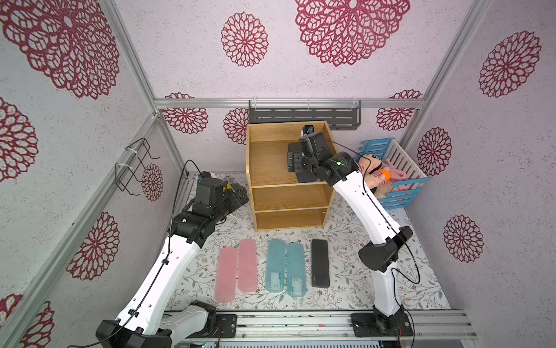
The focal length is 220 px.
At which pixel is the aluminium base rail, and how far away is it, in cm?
(312, 328), 76.1 cm
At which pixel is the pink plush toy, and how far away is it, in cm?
(396, 175), 104.7 cm
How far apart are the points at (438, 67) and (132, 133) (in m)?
1.235
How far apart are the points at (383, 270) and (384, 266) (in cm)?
1.1
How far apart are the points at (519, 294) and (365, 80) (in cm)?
86.9
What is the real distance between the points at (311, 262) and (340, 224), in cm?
25.0
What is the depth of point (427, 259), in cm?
91.5
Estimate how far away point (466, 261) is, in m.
0.783
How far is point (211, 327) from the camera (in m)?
0.675
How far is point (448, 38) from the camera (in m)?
0.786
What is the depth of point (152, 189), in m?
0.981
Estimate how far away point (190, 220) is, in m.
0.488
